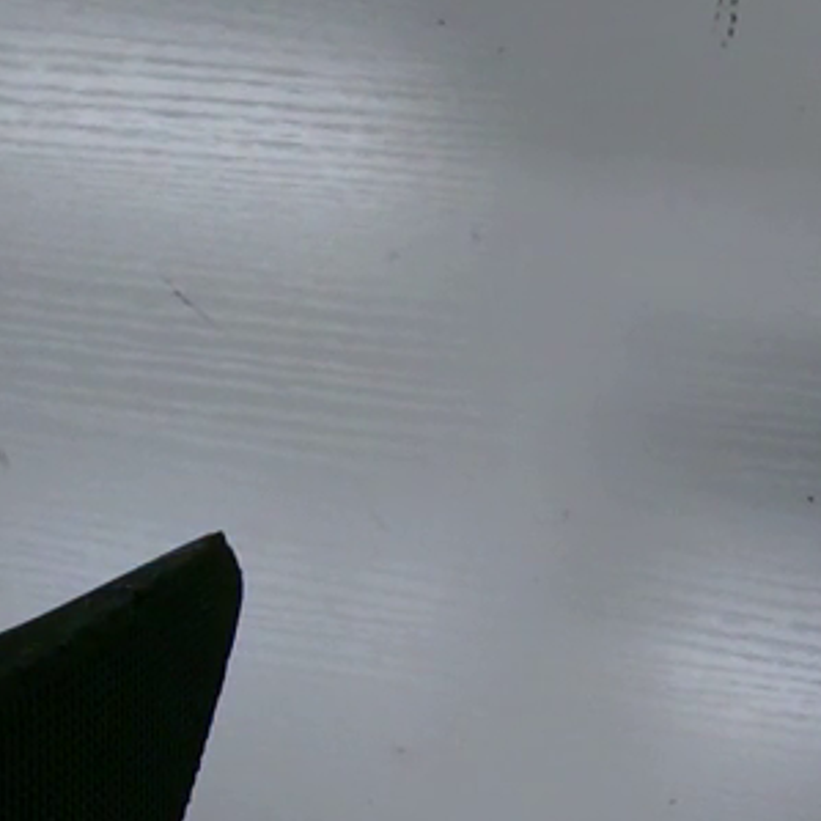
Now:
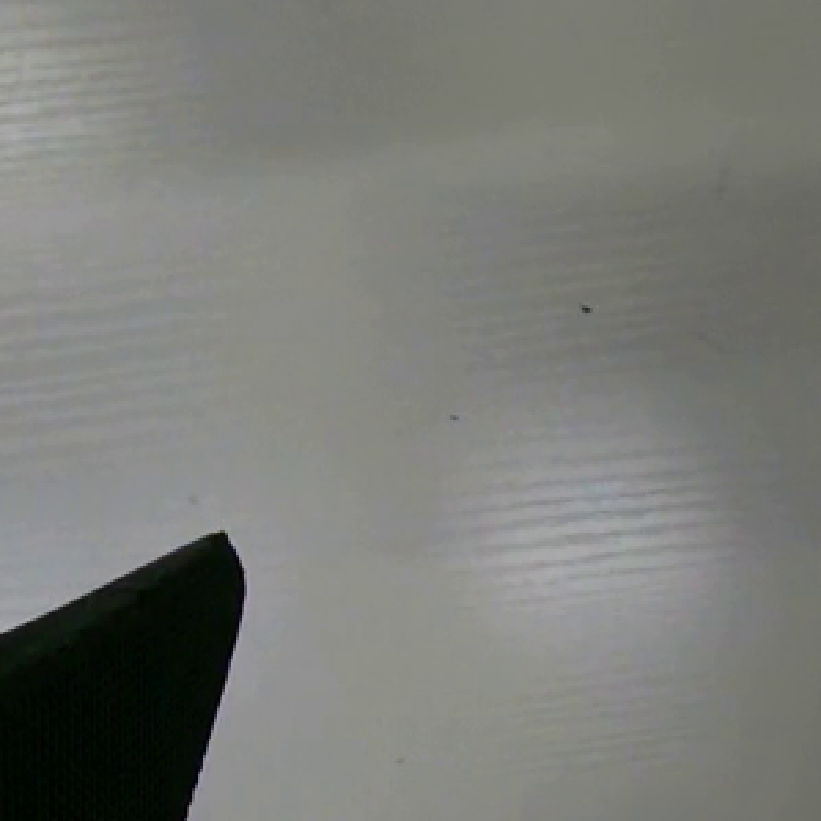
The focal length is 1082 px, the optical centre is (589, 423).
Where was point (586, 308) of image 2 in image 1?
out of view
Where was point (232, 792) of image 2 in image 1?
[516, 787]
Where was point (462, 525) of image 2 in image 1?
[788, 601]
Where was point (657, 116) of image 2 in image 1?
out of view
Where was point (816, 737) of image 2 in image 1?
out of view
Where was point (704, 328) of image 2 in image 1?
out of view
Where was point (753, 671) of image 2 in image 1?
out of view
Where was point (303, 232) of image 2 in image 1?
[725, 306]
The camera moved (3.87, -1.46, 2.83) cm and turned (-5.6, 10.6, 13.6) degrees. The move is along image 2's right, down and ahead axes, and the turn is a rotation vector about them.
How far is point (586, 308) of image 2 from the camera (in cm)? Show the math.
Same point in image 1: out of view, so can't triangulate
Depth by eye ~ 27.0 cm
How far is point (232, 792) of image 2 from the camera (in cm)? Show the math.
Same point in image 1: (516, 787)
Lens distortion: small
Corrected for the turn = (516, 787) rotated by (5.6, -10.6, -13.6) degrees = (393, 711)
Disparity in x = 393 - 232 = 161 px
Pixels from centre = 393 - 589 = -196 px
Depth = (focal length * move right - pixels from centre * move ahead) / disparity = (1082 * 3.87 - (-196) * 2.83) / 161 = (4187.34 - (-554.68)) / 161 = 4742.02 / 161 = 29.5 cm
